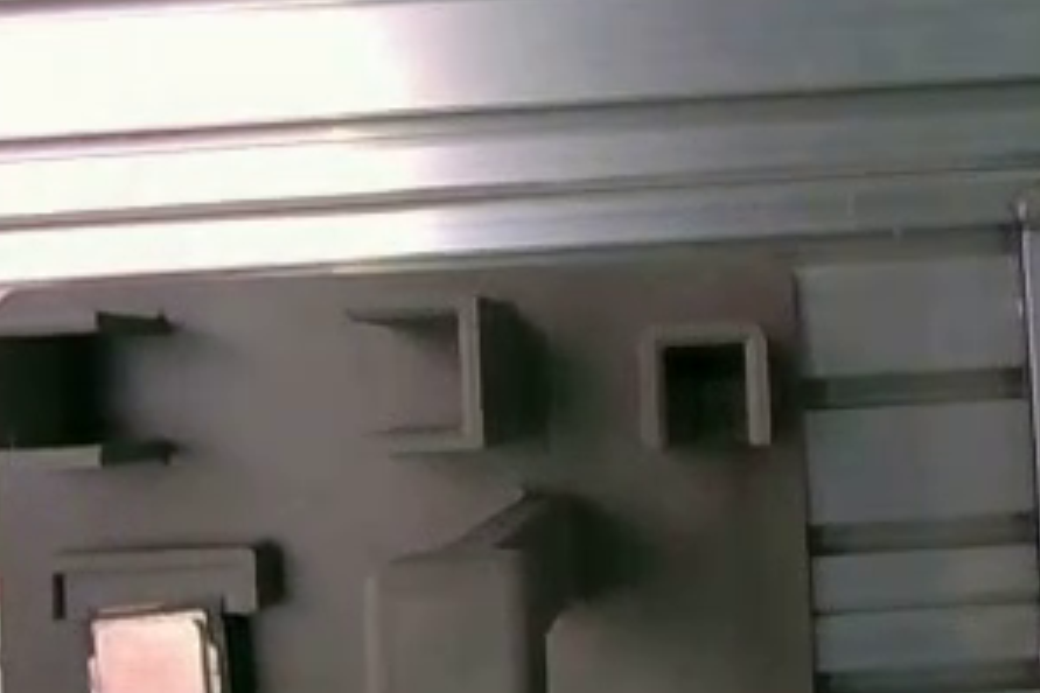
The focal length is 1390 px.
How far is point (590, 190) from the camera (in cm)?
38.4
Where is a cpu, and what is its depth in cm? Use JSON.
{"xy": [152, 677], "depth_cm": 35.8}
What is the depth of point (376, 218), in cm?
38.3
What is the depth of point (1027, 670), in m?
0.38
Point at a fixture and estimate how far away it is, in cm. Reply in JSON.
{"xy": [656, 645], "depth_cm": 37.3}
